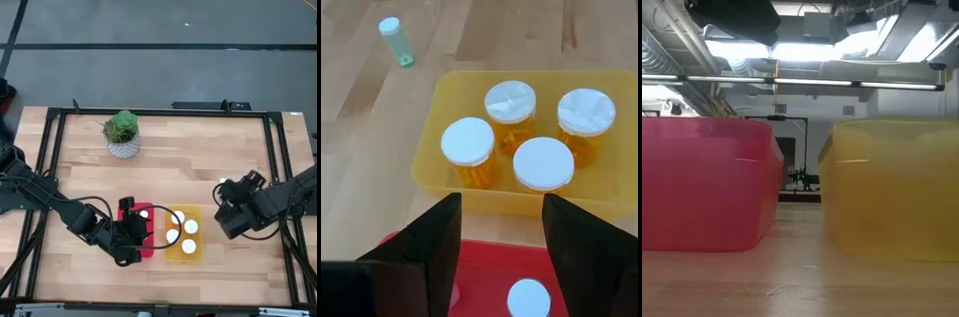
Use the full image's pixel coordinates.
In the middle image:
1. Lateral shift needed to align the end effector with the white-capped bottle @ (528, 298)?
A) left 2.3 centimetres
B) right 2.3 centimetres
B) right 2.3 centimetres
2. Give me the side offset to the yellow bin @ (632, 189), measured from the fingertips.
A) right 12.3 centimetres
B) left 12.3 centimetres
A) right 12.3 centimetres
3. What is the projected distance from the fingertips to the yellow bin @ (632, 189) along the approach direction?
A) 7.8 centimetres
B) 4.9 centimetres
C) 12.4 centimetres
C) 12.4 centimetres
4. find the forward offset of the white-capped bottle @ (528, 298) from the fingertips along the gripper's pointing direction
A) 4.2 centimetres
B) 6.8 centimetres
A) 4.2 centimetres
